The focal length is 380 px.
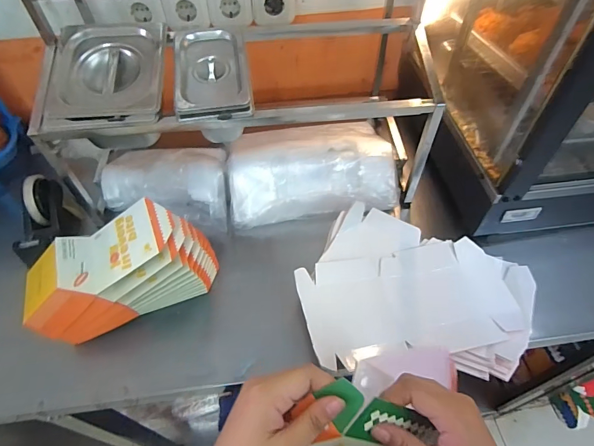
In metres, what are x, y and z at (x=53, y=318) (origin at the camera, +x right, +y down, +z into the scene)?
(-0.329, 0.129, 0.512)

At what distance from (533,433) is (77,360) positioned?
129.9 centimetres

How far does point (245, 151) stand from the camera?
0.71 m

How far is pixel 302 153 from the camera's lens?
2.315ft

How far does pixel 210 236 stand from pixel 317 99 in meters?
0.46

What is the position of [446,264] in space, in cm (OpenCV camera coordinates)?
(24.6, 6.8, 62.3)

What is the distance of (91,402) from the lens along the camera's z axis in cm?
53.4

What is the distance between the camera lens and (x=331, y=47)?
2.822 ft

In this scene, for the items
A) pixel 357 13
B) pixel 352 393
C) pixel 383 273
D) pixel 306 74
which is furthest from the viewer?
pixel 306 74

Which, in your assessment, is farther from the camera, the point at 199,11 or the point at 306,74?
the point at 306,74

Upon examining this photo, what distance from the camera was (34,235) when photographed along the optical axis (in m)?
0.62

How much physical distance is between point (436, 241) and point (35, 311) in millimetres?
614

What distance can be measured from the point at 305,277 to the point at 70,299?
1.067ft

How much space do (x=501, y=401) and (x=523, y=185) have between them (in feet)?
2.70

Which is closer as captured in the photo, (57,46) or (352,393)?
(352,393)

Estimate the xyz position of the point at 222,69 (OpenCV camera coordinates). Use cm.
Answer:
(-11.4, -23.6, 58.0)

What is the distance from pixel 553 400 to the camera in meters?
0.97

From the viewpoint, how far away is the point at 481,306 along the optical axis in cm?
57.5

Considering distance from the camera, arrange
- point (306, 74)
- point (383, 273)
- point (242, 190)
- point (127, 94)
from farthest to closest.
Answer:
point (306, 74), point (242, 190), point (383, 273), point (127, 94)

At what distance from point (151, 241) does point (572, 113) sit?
0.56m

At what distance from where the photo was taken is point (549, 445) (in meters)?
1.15

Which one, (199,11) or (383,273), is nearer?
(383,273)

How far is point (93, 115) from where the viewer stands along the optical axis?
53.2 cm
